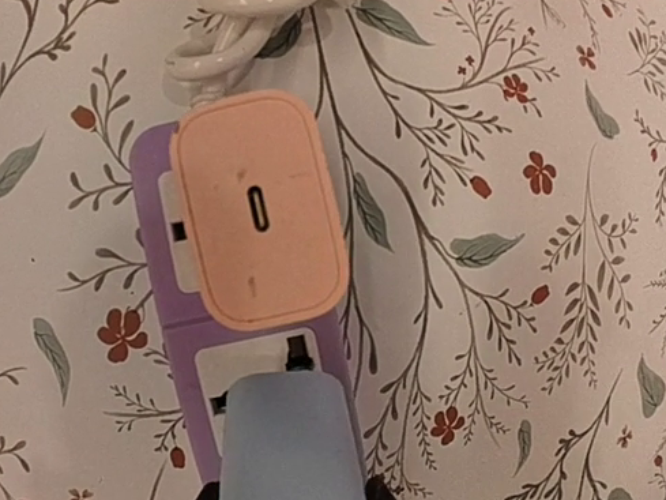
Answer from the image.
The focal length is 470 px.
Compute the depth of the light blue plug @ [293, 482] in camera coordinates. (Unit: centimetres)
7.3 centimetres.
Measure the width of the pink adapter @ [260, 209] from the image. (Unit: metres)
0.027 metres.
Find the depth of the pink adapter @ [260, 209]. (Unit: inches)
3.2 inches.
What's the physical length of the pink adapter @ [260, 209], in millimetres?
42 millimetres.
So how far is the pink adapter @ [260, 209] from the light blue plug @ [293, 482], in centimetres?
4.8 centimetres.
